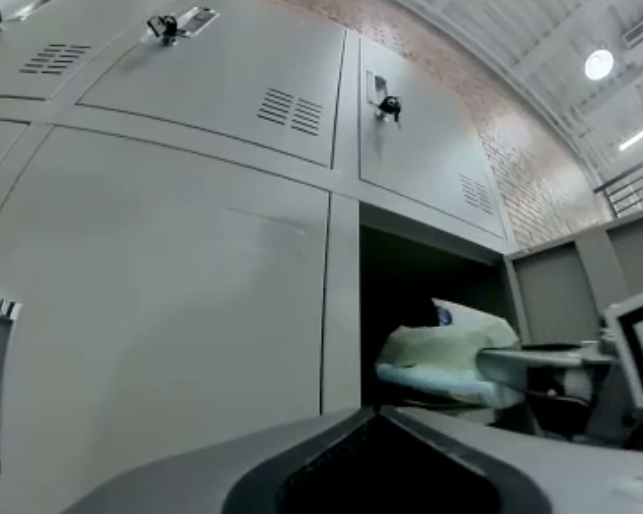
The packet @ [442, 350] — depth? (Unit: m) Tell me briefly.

From the viewpoint of this photo, the packet @ [442, 350] is 0.241 metres away.

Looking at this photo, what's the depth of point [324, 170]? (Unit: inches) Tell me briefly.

The distance from the camera to point [324, 170] is 10.3 inches.

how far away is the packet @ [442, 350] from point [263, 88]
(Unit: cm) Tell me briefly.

The straight-line distance between point [263, 88] and the packet @ [442, 350] is 34.3 centimetres.

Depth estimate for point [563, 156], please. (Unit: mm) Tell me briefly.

The camera is separated from point [563, 156] by 2644 millimetres.

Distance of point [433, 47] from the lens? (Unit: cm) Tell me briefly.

In this image, the depth of point [433, 47] is roughly 204.4 centimetres.

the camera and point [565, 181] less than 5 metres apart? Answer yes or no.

Yes.

